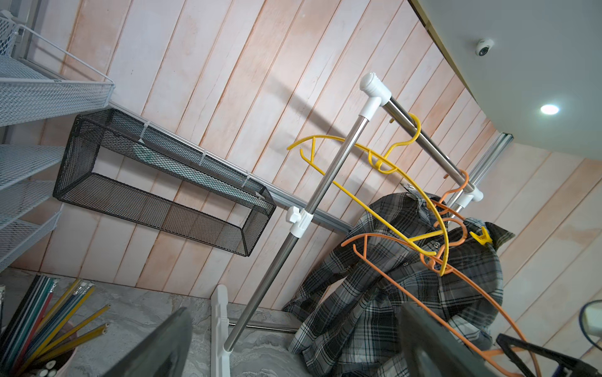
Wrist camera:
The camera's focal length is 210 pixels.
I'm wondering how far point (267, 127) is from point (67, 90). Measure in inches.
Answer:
Estimated: 13.3 in.
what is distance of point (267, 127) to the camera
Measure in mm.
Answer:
About 520 mm.
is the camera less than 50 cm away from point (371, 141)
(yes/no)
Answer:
no
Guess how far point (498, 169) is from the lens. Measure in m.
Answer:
Looks like 0.745 m.
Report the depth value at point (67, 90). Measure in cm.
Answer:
Looks like 25.6 cm.
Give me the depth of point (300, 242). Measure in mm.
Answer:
It's 683 mm away.
